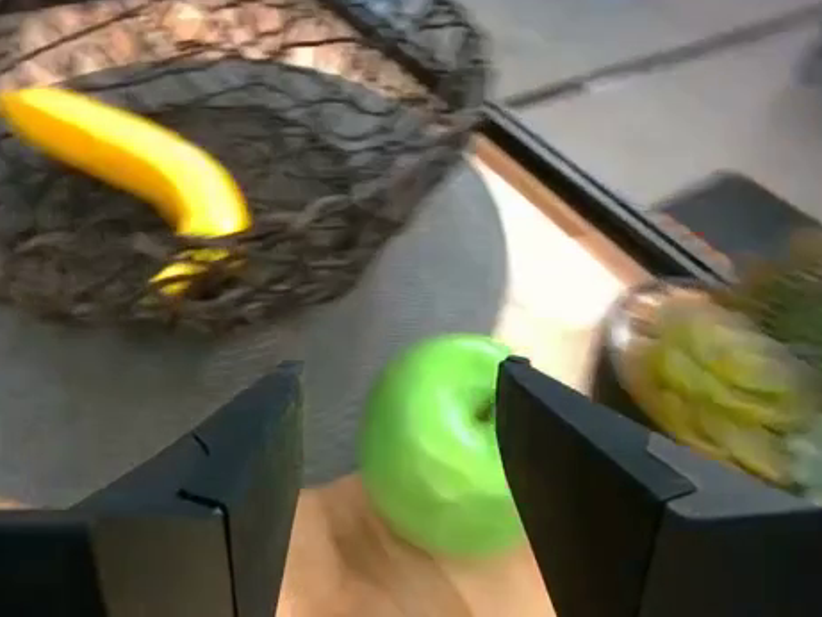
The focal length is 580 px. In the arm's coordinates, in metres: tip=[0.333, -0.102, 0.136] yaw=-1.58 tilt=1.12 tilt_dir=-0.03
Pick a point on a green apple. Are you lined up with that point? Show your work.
Green apple: pixel (439, 443)
Where the gripper would land if lowered vertically: (368, 607)
Error right in the picture ≈ 0.021 m
Error up in the picture ≈ 0.035 m
Picture right, in the arm's axes = (cos(yaw), sin(yaw)) = (cos(-1.58), sin(-1.58)) = (-0.009, -1.000)
Picture up, in the arm's axes = (-sin(yaw), cos(yaw)) = (1.000, -0.009)
Move = error right × picture right + error up × picture up = 0.021 × (-0.009, -1.000) + 0.035 × (1.000, -0.009) = (0.035, -0.021) m
Target = tip + move = (0.333, -0.102) + (0.035, -0.021) = (0.368, -0.123) m
Distance to move = √(0.035² + (-0.021)²) = 0.041 m
Lined up (within 0.02 m)? 0.041 ≥ 0.02, so no
